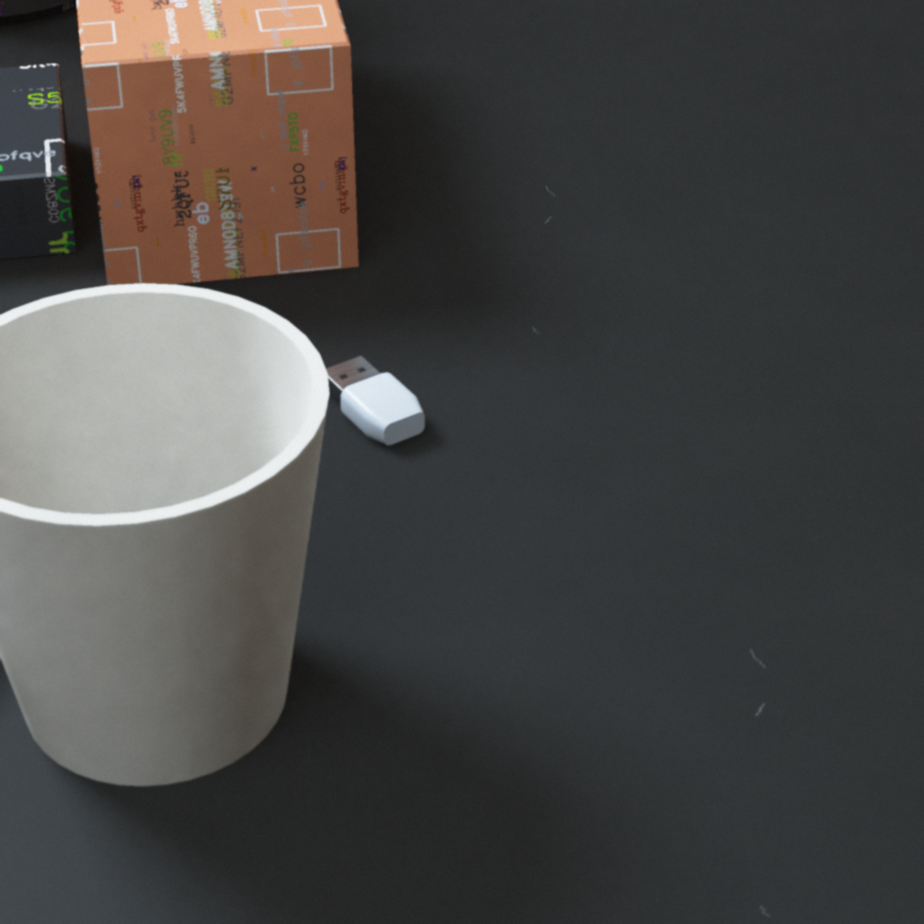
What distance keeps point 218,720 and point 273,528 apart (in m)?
0.05

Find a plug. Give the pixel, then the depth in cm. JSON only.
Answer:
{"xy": [375, 401], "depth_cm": 55.1}

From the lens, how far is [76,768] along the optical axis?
46.0 centimetres

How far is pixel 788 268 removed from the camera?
615 millimetres

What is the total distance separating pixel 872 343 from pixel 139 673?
0.783 ft

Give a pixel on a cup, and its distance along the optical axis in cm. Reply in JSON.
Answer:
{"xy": [164, 590], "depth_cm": 41.7}

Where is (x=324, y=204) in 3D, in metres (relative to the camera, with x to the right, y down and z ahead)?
(-0.037, -0.069, 0.601)

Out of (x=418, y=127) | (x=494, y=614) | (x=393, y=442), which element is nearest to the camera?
(x=494, y=614)

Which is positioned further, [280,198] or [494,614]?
[280,198]

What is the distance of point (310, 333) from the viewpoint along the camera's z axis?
1.936 feet

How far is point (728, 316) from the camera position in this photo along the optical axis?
596 mm

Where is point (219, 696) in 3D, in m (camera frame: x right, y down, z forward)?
(-0.048, 0.046, 0.446)

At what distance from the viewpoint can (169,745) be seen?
1.477ft

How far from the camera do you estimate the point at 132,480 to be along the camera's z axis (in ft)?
1.58

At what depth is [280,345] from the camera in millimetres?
453

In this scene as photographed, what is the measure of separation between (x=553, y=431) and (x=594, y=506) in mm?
31

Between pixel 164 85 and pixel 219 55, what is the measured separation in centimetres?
1.6

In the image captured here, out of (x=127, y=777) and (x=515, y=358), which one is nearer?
(x=127, y=777)

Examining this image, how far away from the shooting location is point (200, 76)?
572 millimetres
